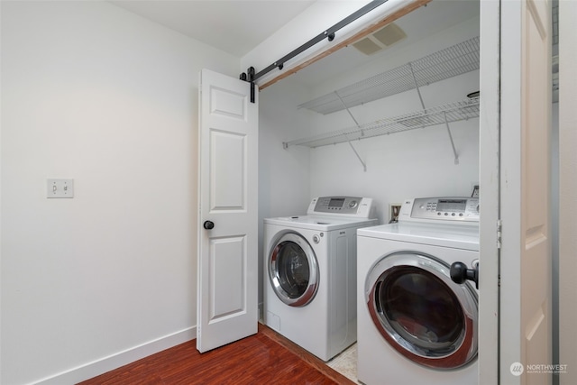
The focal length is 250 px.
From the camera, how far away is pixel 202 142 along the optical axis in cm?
183

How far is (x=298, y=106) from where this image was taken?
8.16 feet

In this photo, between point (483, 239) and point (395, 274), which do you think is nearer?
point (483, 239)

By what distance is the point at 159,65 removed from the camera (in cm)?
184

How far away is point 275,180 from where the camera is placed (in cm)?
256

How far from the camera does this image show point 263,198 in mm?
2459

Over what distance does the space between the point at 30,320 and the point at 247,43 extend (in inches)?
90.4

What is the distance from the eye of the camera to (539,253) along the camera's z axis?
0.69m

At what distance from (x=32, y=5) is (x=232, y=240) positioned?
1.81 m

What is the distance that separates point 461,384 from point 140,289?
190 cm

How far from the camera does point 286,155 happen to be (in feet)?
8.71

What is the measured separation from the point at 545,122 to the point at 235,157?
172 centimetres

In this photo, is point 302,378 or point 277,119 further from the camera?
point 277,119

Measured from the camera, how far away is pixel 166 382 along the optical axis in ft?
4.96

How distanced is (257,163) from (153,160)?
2.53 ft

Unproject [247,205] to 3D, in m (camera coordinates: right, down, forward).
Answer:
(-0.33, 0.10, 2.06)

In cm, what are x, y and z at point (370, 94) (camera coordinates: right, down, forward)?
(72, -85, 219)

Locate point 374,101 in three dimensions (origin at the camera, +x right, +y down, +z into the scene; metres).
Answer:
(0.79, -0.83, 2.32)

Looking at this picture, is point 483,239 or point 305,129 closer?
point 483,239

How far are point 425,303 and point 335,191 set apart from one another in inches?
56.9

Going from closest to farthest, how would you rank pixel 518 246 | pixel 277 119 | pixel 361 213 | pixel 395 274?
pixel 518 246
pixel 395 274
pixel 361 213
pixel 277 119

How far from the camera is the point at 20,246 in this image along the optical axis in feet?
4.48

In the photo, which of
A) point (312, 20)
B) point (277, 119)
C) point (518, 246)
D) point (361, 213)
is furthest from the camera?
point (277, 119)
